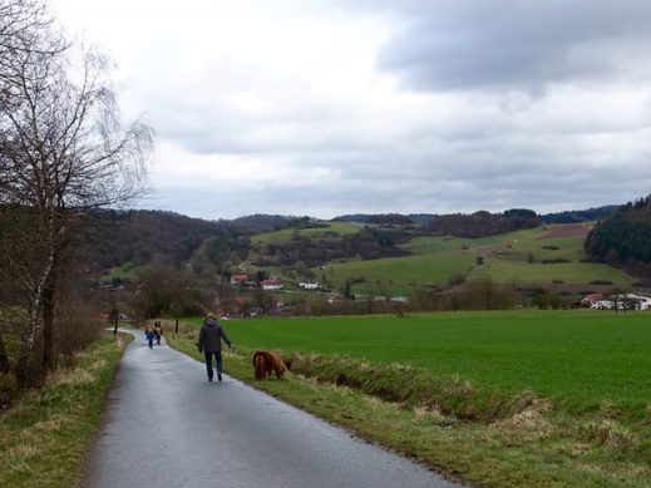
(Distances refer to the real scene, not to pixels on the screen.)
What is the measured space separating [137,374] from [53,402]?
10.5 meters

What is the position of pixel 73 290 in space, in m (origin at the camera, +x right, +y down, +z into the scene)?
(-10.73, 2.13, 34.03)

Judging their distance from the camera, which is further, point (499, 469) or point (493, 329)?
point (493, 329)

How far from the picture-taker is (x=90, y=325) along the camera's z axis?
140 feet

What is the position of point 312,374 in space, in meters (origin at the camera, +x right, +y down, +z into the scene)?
(-0.40, 4.59, 25.99)

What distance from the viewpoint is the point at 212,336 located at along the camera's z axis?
22263mm

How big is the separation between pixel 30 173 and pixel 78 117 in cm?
890

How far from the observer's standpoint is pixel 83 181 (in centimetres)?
2171

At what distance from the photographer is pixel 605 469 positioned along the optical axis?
8.40m

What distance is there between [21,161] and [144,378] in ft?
42.6

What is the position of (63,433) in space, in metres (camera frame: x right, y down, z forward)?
(-4.39, 3.25, 13.10)

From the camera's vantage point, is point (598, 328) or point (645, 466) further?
point (598, 328)

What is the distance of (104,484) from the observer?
8966 millimetres

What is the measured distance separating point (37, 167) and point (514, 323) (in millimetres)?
49288

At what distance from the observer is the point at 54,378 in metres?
23.6

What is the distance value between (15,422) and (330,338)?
113ft

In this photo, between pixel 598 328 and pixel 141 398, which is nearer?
pixel 141 398

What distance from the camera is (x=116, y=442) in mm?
12268

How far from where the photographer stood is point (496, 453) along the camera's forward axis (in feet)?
30.3

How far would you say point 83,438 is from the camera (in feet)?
41.7

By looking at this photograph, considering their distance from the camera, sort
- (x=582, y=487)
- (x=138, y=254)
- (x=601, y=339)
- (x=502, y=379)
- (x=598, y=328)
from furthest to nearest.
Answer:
(x=138, y=254) > (x=598, y=328) > (x=601, y=339) > (x=502, y=379) > (x=582, y=487)

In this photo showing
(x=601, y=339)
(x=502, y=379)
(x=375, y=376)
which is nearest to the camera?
(x=502, y=379)

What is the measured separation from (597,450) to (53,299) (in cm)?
1919
